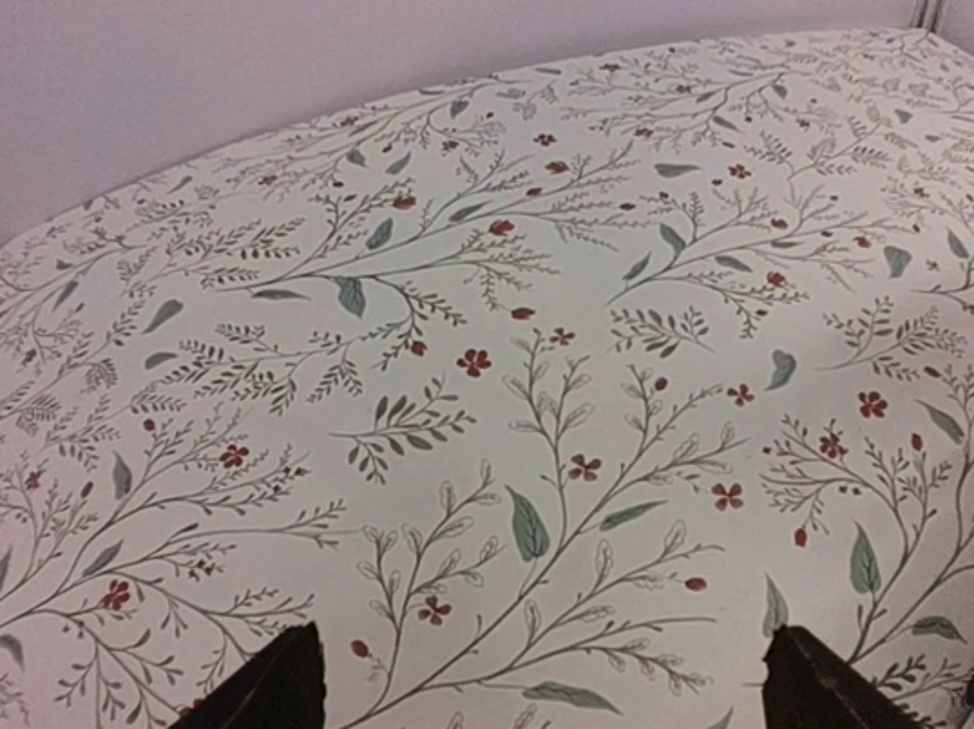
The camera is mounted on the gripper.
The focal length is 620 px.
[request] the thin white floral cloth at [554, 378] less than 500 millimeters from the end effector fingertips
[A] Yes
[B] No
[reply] A
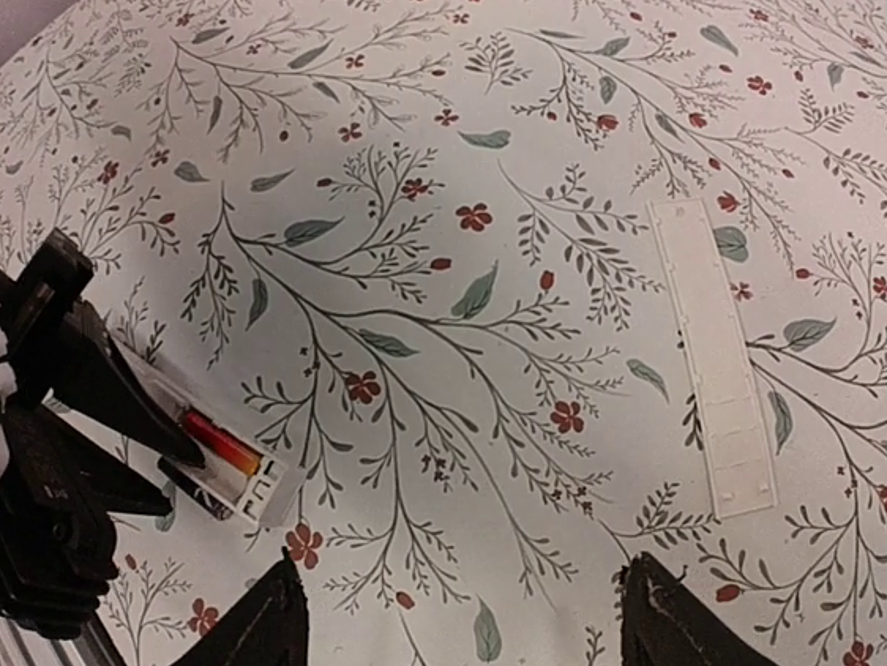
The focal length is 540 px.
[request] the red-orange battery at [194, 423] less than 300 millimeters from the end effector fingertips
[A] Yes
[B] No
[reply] A
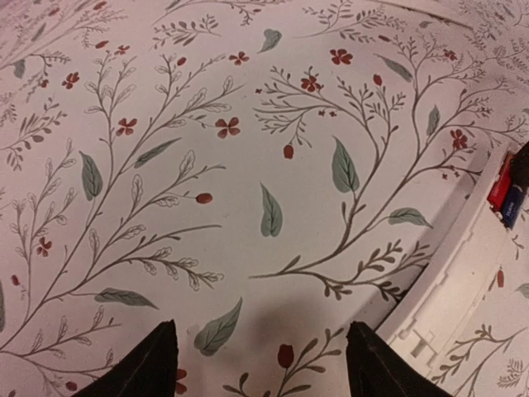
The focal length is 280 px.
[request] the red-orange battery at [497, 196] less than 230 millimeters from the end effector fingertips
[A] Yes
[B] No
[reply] A
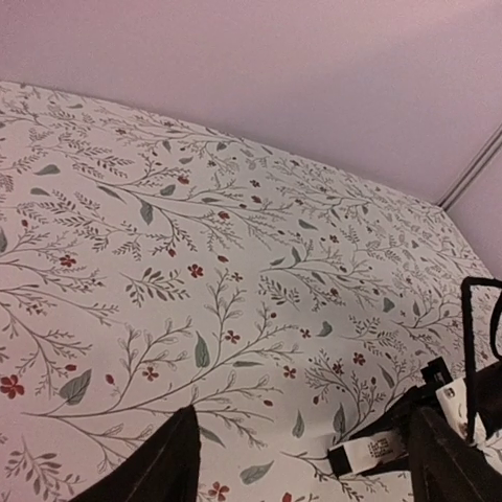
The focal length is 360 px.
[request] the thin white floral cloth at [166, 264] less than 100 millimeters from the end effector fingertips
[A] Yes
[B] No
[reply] B
